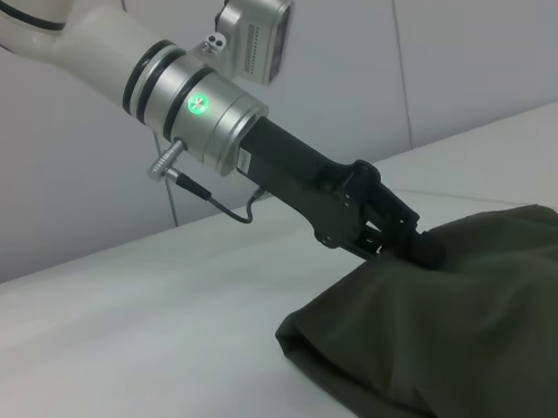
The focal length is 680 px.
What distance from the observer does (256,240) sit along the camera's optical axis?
74.0 cm

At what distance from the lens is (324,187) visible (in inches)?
17.86

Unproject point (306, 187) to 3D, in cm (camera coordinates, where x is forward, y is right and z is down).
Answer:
(45.8, 1.8, -1.4)

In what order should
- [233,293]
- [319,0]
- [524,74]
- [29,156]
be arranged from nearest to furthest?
[233,293] → [29,156] → [319,0] → [524,74]

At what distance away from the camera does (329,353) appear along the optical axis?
1.369 feet

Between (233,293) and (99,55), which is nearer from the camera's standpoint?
(99,55)

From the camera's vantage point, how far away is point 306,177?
0.456 metres

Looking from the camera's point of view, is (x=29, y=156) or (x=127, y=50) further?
(x=29, y=156)

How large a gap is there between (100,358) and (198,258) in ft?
0.725

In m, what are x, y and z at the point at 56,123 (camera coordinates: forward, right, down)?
(0.841, -0.274, -0.106)

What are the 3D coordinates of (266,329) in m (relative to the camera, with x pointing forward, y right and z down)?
(0.501, -0.009, 0.089)

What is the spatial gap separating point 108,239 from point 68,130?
0.149 metres

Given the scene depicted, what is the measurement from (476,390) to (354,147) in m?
0.737

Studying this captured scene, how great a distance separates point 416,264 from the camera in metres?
0.446

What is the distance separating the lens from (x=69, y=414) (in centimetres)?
43.3

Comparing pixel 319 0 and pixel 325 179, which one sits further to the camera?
pixel 319 0

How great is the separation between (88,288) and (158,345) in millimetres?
204

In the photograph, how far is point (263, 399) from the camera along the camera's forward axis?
1.320ft

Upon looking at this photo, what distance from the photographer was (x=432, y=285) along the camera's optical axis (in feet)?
1.307

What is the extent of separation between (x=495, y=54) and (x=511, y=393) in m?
0.918

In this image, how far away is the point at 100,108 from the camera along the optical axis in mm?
862

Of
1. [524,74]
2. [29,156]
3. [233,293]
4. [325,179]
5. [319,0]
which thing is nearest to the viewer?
[325,179]

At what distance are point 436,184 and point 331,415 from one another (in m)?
0.504
